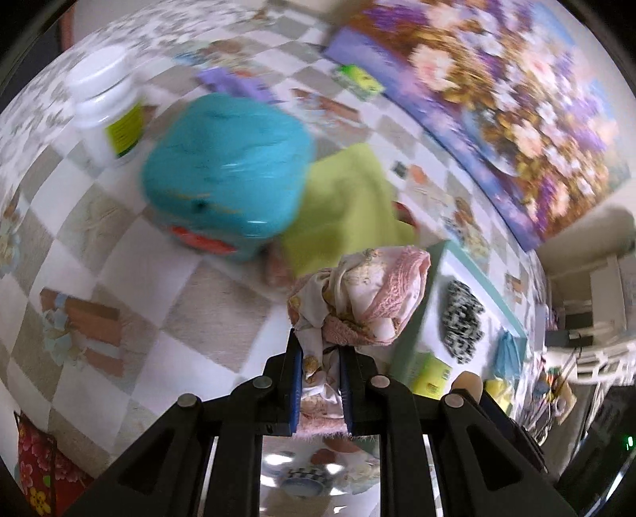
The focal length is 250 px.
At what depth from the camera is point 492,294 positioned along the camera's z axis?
0.962ft

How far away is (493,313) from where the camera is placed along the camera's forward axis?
314 mm

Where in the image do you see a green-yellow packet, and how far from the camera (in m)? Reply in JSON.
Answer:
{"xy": [360, 80], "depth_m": 0.274}

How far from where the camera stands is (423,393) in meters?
0.201

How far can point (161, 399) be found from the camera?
14.2cm

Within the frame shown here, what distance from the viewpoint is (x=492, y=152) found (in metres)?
0.320

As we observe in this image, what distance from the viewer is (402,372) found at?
19.7cm

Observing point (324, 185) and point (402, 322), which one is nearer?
point (402, 322)

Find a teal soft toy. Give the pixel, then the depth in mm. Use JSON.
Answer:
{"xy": [227, 167], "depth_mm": 109}

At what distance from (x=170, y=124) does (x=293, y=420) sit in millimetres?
269

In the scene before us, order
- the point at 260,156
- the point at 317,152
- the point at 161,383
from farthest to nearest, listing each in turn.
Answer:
the point at 317,152
the point at 161,383
the point at 260,156

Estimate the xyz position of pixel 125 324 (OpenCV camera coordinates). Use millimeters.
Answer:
(-147, 39, 142)

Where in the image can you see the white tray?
(437, 278)

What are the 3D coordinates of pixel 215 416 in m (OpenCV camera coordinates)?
(-0.033, 0.046, 0.064)

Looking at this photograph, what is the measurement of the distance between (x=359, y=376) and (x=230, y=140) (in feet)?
0.419

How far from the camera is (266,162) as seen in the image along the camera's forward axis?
0.384 ft

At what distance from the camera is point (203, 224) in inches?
5.04

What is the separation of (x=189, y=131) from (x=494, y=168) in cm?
48.4

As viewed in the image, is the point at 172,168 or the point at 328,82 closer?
the point at 172,168

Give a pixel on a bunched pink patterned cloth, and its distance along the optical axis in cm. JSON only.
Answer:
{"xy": [366, 294], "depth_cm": 9.3}

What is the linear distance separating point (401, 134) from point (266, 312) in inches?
12.38

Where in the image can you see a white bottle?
[107, 107]
